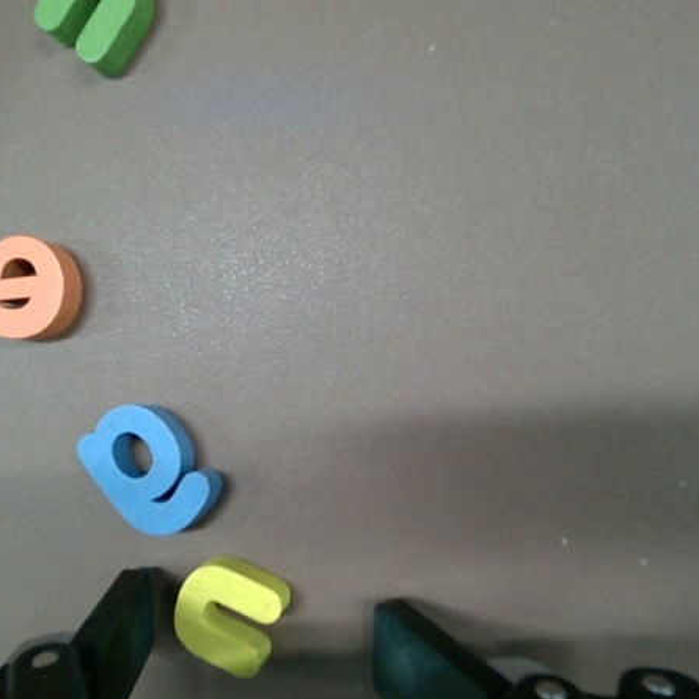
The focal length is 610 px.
If this photo were flipped upside down, would the orange letter at (29, 288) appear above the blue letter at (146, 468)? Answer: no
If my eyes are on the blue letter at (146, 468) and I'm where the camera is, should I glance right or left to spot the orange letter at (29, 288)? Answer: left
In pixel coordinates, is x of the blue letter at (146, 468) minus x of the orange letter at (29, 288) positive or negative? Answer: positive
